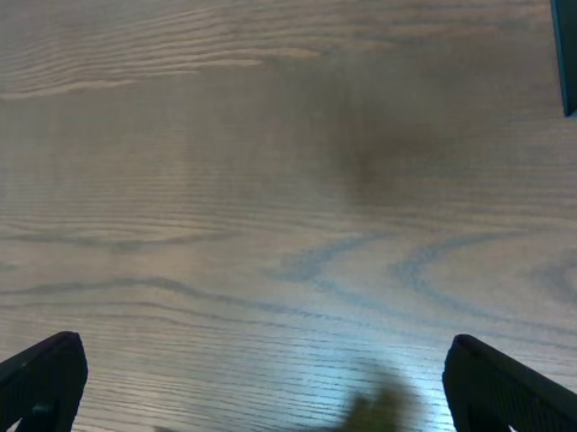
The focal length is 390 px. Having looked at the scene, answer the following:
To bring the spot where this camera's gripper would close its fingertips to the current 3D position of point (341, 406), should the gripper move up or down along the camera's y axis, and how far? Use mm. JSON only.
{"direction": "down", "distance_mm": 134}

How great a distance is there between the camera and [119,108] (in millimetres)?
449

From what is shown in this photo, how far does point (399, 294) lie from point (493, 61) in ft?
0.726

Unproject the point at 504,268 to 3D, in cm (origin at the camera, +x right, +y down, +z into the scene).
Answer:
(17.6, 4.3, 33.1)

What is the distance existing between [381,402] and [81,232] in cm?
36.6

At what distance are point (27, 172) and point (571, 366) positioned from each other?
598mm

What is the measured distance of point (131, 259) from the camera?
1.373ft

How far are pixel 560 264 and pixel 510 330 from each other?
6.5cm

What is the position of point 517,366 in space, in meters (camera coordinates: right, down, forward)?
(0.045, 0.030, 0.079)

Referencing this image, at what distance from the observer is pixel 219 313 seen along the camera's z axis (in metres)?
0.386

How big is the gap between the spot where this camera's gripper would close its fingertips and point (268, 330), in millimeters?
287

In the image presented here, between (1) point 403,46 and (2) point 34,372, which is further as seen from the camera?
(1) point 403,46

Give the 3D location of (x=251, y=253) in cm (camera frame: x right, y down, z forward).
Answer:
(-3.7, 3.7, 38.5)

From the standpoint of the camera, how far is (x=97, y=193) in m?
0.441

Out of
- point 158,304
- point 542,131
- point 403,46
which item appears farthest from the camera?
point 158,304

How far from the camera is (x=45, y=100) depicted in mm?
481

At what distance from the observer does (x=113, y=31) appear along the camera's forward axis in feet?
1.530

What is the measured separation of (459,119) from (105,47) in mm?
414

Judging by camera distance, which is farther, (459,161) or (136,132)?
(136,132)

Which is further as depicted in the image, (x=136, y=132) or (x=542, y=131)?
(x=136, y=132)

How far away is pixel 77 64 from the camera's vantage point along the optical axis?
47.5 cm

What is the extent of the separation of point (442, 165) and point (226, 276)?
227 millimetres

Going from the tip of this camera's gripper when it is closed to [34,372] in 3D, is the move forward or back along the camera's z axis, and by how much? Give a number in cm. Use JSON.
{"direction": "back", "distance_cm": 2.2}

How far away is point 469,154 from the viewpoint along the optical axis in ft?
1.146

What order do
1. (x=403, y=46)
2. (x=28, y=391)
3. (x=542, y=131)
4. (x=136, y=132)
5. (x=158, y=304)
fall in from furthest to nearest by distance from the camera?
(x=136, y=132)
(x=158, y=304)
(x=403, y=46)
(x=542, y=131)
(x=28, y=391)

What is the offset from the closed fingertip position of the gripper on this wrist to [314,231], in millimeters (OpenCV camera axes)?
(31, -20, 279)

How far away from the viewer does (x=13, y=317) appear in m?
0.449
